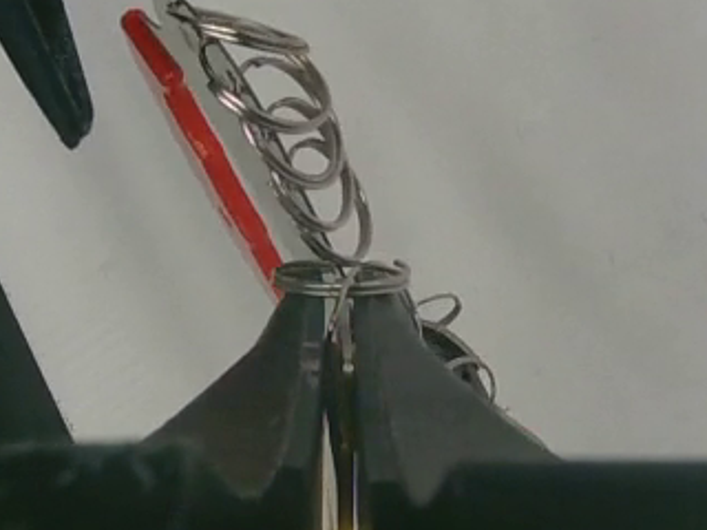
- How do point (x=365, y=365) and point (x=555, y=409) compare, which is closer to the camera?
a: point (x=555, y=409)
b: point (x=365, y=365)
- b
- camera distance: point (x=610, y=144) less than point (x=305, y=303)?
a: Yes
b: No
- b
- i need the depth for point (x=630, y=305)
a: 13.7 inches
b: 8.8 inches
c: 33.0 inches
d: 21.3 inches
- a
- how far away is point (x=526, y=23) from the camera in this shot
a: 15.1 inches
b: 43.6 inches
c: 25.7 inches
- a
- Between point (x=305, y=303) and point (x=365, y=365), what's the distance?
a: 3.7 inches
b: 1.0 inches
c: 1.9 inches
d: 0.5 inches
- b
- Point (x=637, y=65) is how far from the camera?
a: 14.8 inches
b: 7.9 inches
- a
